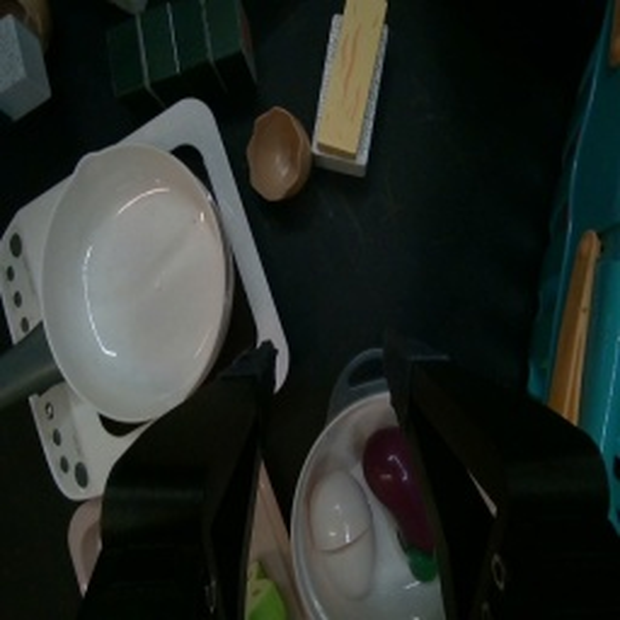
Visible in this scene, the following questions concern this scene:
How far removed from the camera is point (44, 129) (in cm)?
28.6

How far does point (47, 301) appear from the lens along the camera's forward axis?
0.229m

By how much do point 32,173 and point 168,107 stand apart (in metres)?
0.117

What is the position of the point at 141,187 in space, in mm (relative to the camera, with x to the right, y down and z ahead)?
(-108, -57, 241)

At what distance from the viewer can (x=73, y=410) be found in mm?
248

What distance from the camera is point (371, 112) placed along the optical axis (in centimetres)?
24.0

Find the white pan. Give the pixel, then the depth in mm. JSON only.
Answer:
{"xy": [136, 255], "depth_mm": 248}

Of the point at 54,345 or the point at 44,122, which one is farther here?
the point at 44,122

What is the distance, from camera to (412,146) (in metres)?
0.253

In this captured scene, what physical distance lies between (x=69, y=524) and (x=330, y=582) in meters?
0.191

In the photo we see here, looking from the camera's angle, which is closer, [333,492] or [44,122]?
[333,492]

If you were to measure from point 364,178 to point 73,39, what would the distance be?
236 millimetres

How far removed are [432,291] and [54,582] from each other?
0.304 m

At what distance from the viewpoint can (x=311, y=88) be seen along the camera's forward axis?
0.852 ft

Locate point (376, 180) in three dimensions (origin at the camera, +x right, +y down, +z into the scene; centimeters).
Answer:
(4.3, -6.4, 25.5)

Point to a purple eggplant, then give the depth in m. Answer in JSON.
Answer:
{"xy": [395, 475], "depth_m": 0.217}

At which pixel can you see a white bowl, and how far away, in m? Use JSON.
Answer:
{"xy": [337, 572], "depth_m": 0.219}

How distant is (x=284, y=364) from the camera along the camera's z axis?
0.237 m

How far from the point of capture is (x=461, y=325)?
0.243 metres

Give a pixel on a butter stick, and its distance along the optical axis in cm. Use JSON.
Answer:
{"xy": [357, 88], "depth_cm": 23.1}
